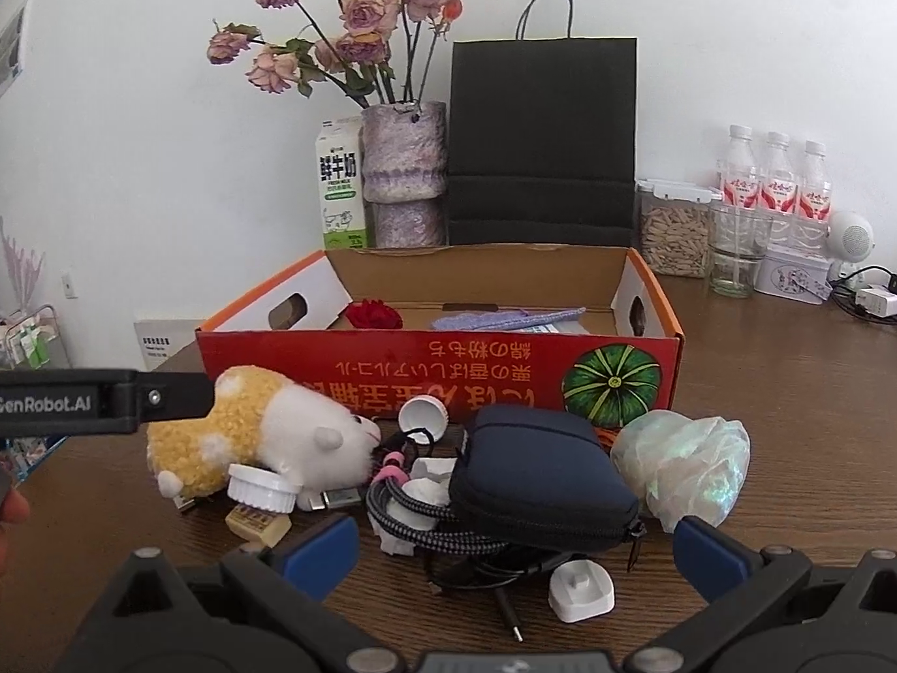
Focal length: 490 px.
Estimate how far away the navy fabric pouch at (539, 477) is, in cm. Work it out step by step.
Real size: about 6.6 cm
Opposite edges: (455, 466), (631, 491)
Size in the image = sqrt((631 - 455)^2 + (491 - 466)^2) = 178 px
Depth = focal length * real size / size in the image = 490 * 6.6 / 178 = 18.2 cm
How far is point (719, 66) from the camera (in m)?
0.55
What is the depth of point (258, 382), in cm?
25.7
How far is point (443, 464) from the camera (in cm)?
24.3
